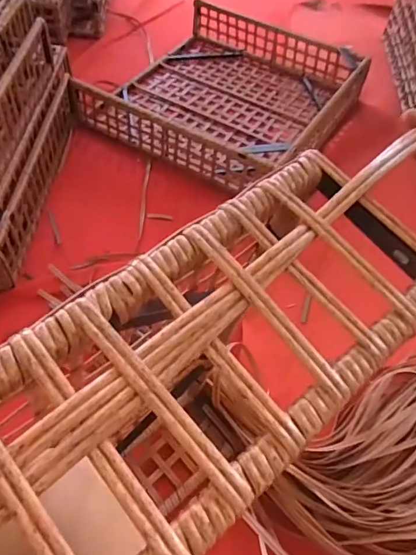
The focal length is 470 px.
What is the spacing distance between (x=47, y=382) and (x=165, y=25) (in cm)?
175.3

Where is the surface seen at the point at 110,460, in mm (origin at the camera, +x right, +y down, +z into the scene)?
(-44, 83, 214)

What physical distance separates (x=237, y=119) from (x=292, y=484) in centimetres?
103.5

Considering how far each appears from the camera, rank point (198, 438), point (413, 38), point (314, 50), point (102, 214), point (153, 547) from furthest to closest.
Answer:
point (314, 50)
point (413, 38)
point (102, 214)
point (198, 438)
point (153, 547)

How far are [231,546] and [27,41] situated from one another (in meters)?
1.100

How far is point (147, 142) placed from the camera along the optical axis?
1.244 meters

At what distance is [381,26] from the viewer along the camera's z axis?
1.762 metres

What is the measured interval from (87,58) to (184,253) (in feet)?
4.843

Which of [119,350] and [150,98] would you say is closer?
[119,350]

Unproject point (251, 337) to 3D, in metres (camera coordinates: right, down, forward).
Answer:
(0.091, 0.126, 0.980)

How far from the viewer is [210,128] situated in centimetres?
136.6

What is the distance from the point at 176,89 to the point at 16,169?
0.662 m

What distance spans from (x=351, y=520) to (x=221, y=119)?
3.591ft

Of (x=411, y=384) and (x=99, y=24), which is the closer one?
(x=411, y=384)

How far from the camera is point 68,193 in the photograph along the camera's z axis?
118.5 cm

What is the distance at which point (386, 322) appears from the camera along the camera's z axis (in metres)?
0.276

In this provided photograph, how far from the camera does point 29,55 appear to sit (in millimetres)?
1052

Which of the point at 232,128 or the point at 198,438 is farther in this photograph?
the point at 232,128

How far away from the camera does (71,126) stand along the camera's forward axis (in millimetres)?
1290

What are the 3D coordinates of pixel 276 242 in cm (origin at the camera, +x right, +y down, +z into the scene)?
(4.2, -2.1, 28.4)

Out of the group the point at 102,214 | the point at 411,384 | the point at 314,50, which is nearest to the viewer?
the point at 411,384

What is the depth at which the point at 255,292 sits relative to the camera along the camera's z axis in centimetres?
26.4

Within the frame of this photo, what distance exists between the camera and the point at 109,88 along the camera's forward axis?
4.697ft
